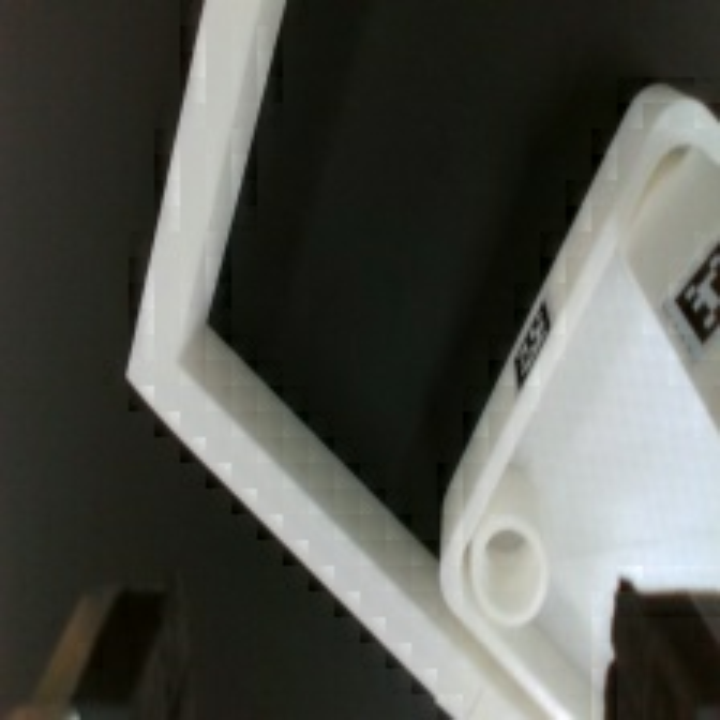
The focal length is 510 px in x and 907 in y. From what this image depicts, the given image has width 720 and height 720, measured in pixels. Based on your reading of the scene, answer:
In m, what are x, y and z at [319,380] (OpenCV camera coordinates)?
(-0.023, 0.008, 0.254)

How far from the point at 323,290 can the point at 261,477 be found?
0.057 metres

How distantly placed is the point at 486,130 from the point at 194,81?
121 millimetres

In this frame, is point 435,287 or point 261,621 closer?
point 435,287

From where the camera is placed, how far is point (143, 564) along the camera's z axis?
0.300 meters

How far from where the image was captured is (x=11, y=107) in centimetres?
25.3

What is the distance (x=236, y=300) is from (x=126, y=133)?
6.8cm

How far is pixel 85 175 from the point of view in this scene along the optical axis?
0.833ft

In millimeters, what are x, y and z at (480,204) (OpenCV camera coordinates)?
(51, -37, 223)

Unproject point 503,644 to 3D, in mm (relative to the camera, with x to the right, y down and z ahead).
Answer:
(64, 76, 236)

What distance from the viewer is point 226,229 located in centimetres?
24.5

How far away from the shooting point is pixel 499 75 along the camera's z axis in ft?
0.691

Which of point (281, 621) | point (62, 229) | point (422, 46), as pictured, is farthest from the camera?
point (281, 621)

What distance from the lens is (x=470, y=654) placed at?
0.242m

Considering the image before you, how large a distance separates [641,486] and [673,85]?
100 millimetres

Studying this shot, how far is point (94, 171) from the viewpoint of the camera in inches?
9.95

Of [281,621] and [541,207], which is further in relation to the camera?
[281,621]

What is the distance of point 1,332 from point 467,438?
10.10 inches

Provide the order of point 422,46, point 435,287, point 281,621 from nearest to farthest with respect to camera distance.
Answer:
point 422,46
point 435,287
point 281,621

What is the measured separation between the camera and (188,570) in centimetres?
29.5

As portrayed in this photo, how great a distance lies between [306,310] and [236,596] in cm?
11.1

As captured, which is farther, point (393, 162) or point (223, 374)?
point (223, 374)

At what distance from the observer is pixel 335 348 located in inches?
9.81
